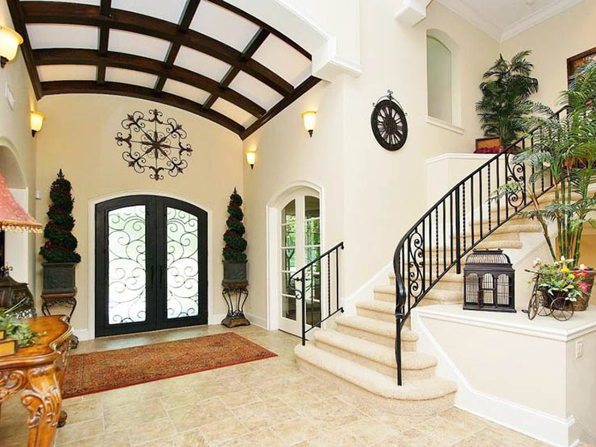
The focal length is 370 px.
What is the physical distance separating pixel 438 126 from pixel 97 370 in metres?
5.44

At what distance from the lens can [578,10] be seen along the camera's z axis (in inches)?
217

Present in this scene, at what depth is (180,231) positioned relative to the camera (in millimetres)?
6526

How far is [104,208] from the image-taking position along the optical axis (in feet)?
19.7

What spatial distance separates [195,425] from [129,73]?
5.15m

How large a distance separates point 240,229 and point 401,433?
15.1 ft

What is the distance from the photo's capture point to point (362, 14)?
4.69 m

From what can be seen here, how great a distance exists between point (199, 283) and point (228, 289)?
0.57 meters

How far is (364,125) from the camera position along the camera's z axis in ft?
15.1

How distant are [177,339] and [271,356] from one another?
179cm

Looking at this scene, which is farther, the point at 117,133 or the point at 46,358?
the point at 117,133

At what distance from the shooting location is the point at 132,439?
2684mm

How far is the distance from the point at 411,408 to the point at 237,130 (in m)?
5.67

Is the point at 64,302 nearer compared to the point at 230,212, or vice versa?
the point at 64,302

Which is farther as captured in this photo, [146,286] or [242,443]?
[146,286]

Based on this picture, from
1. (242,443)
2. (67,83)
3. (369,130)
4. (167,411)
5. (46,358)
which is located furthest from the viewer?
(67,83)

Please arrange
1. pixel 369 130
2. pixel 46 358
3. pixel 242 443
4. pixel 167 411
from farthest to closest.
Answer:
pixel 369 130, pixel 167 411, pixel 242 443, pixel 46 358

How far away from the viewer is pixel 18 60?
438 centimetres

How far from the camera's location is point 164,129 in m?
6.48

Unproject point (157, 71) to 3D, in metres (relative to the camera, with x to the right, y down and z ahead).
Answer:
(-2.09, -2.27, 5.60)

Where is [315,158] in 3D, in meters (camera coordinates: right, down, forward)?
(0.24, -0.88, 4.98)

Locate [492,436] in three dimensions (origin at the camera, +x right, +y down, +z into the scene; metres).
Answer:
(1.37, 1.50, 2.56)

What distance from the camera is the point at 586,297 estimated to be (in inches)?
121
